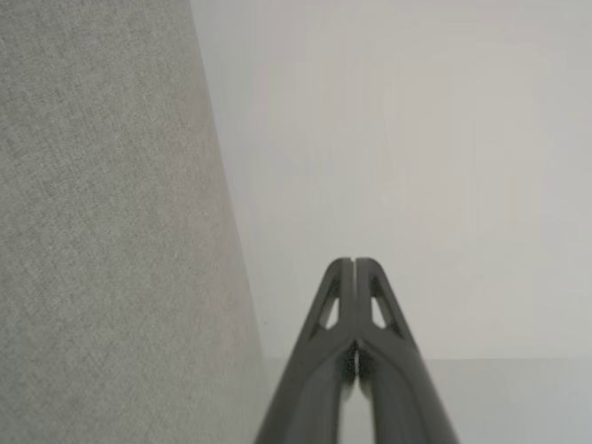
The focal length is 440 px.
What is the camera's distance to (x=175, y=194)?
1.028 feet

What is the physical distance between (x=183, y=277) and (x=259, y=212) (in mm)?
371

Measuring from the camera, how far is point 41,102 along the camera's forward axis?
19.5 centimetres

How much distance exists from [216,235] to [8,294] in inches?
8.48

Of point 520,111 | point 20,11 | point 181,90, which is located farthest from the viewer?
point 520,111

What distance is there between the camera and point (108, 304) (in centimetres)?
23.9

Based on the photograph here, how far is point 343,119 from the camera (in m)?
0.577

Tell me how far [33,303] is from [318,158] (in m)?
0.465

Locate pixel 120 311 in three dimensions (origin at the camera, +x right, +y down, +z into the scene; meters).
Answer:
(-0.092, 0.047, 0.248)

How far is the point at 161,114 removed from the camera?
29.6 cm

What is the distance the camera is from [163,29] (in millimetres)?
302

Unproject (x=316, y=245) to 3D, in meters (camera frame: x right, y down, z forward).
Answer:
(0.036, 0.038, 0.715)

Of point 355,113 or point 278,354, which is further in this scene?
point 278,354

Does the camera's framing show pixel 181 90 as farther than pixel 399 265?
No

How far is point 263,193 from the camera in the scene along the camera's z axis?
2.190ft

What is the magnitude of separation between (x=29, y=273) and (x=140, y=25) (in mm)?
163

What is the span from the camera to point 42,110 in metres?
0.196

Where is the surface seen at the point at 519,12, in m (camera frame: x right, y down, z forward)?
(0.255, -0.240, 0.449)

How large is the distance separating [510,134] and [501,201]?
105 millimetres

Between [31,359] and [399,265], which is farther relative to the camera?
[399,265]

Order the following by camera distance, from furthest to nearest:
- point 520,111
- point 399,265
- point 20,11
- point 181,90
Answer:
point 399,265 > point 520,111 > point 181,90 > point 20,11

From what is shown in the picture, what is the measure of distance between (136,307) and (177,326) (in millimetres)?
54

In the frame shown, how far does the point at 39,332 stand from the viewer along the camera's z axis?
0.195 m
